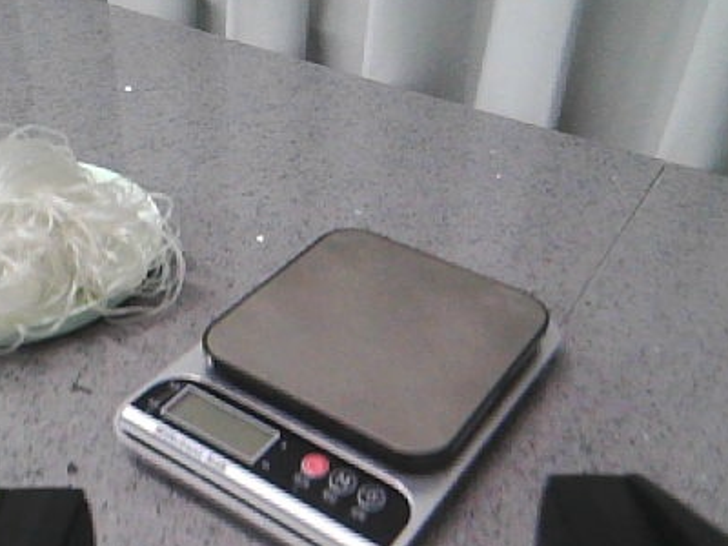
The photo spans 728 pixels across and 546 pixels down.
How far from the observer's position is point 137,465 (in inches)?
16.33

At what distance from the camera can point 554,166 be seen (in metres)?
0.69

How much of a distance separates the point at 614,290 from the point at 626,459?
0.469 feet

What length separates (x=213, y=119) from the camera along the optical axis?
2.318 feet

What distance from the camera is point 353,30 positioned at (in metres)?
0.82

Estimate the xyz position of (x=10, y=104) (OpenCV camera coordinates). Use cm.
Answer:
(-27.9, -13.3, 69.5)

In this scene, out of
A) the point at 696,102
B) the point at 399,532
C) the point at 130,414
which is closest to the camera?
the point at 399,532

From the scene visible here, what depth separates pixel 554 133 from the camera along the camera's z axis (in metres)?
0.74

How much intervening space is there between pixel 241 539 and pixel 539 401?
0.18m

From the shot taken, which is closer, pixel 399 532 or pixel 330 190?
pixel 399 532

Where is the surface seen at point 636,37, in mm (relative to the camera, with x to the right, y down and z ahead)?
(211, -184, 732)

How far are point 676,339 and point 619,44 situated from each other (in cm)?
30.6

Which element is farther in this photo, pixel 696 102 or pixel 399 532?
pixel 696 102

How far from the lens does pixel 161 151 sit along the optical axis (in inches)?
25.84

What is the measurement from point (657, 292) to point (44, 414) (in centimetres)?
36.7

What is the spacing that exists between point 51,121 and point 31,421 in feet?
1.07

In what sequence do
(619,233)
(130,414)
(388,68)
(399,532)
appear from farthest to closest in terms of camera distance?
(388,68)
(619,233)
(130,414)
(399,532)

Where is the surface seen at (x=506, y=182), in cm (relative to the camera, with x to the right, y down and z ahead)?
(10.3, -6.5, 66.2)

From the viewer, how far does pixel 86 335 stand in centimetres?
48.5

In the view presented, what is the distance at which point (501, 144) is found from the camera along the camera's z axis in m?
0.71

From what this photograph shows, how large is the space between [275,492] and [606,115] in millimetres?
506

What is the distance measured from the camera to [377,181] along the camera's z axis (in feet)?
2.13
